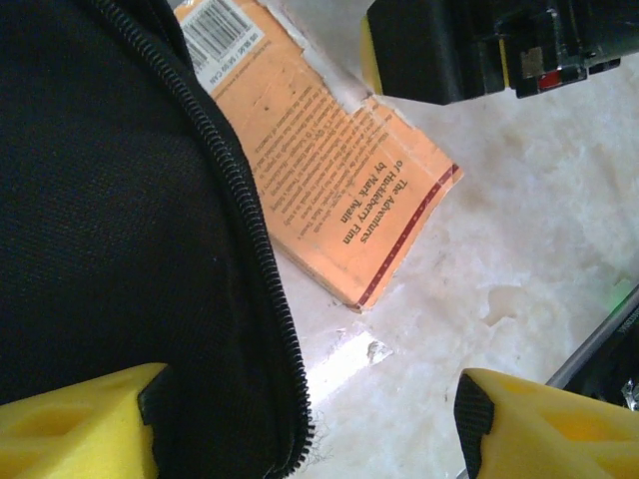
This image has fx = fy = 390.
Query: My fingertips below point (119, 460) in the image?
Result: no
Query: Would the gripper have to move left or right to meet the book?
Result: right
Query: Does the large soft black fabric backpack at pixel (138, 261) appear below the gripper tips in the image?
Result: no
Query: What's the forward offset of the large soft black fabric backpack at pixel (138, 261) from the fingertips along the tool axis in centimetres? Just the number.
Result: 1.6
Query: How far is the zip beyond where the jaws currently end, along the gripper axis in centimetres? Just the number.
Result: 2.9
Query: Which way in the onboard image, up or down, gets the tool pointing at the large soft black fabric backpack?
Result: up
